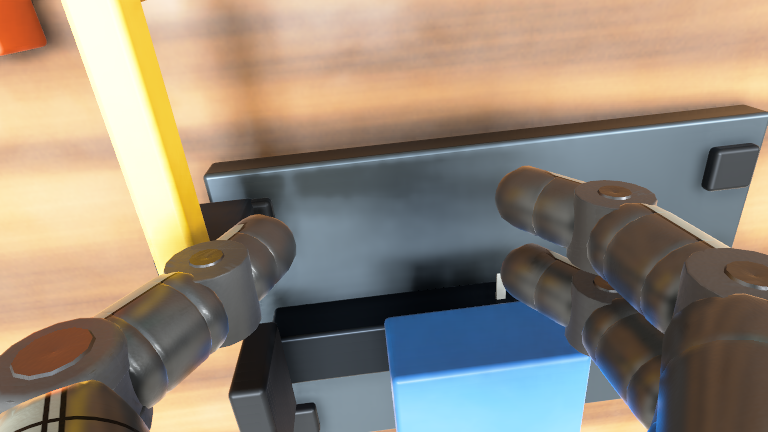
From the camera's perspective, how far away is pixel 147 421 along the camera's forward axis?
0.282ft

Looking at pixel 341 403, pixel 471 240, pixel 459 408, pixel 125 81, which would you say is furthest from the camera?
pixel 341 403

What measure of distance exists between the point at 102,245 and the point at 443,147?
0.149m

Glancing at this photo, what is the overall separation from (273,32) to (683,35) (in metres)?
0.155

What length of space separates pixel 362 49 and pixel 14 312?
0.632 feet

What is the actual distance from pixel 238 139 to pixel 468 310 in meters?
0.108

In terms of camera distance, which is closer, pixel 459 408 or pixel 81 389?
pixel 81 389

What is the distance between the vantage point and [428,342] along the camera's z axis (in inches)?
5.83

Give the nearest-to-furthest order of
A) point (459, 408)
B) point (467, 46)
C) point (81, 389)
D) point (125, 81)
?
point (81, 389) < point (125, 81) < point (459, 408) < point (467, 46)

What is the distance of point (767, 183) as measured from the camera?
0.695 ft

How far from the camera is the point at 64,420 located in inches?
2.52

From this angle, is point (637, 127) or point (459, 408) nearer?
point (459, 408)

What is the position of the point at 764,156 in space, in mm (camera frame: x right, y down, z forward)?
(168, -26, 206)

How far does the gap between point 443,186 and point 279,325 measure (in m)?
0.086

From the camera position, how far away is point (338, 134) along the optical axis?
7.28 inches

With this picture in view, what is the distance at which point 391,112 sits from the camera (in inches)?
7.20

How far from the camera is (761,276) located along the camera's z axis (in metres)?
0.068

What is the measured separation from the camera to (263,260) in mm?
113

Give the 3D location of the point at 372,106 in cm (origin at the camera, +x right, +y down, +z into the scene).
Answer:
(-0.4, -4.3, 18.1)

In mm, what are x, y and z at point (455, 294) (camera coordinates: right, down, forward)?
(30, 33, 197)

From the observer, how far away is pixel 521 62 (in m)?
0.178

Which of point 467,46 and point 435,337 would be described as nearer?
point 435,337

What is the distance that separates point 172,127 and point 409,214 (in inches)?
3.72
